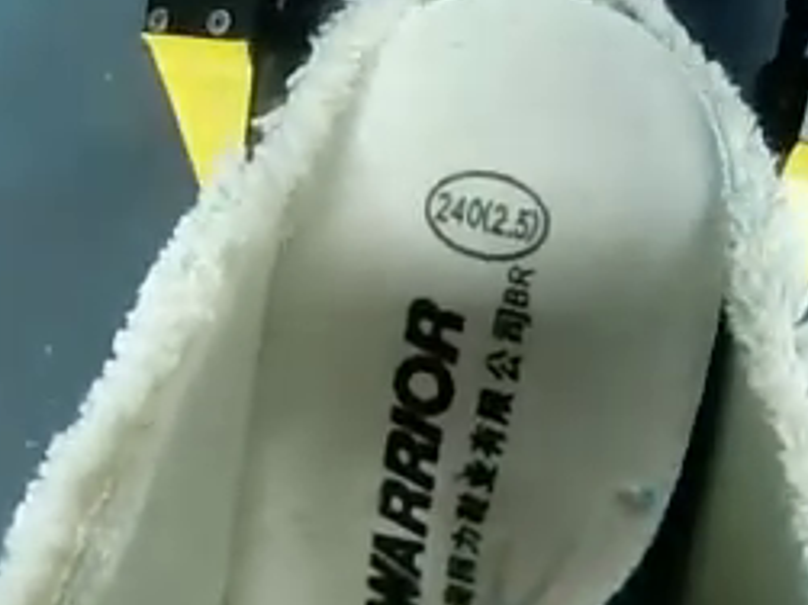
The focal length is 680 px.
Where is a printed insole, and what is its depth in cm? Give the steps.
Position in the image: (500, 275)
Edge pixels: (252, 421), (673, 478)
Span in the image = √((673 - 252)² + (478 - 421)²) = 425 px
Physical span ≈ 6.2 cm
Depth = focal length · physical span / span in the image = 680 · 6.2 / 425 = 9.9 cm
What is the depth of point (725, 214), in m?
0.089
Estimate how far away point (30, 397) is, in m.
0.130
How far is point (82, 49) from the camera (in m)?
0.133
